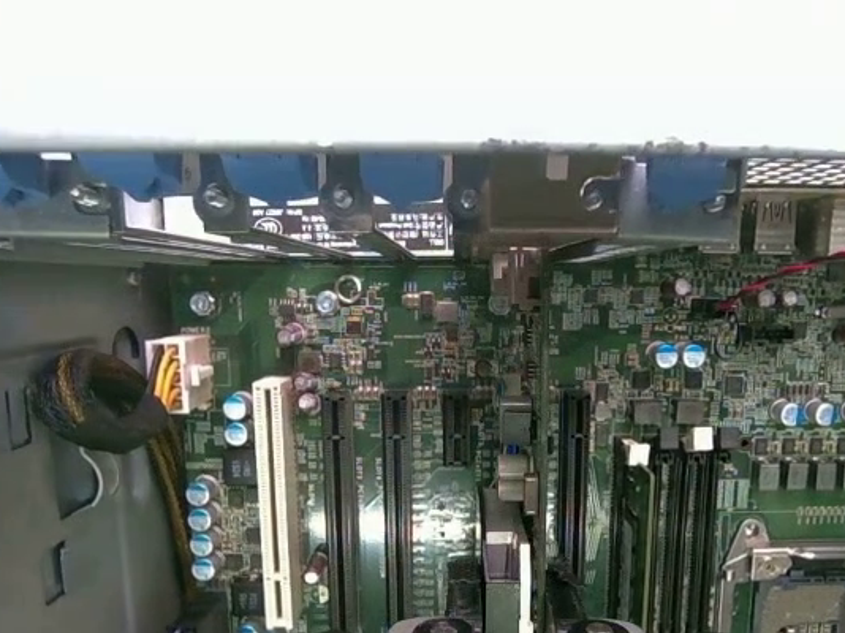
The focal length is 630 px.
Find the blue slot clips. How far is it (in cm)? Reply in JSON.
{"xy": [404, 179], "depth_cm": 8.9}
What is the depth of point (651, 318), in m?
0.215
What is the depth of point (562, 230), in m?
0.106
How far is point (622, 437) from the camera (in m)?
0.219
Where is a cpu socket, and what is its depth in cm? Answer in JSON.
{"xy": [825, 610], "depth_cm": 23.2}
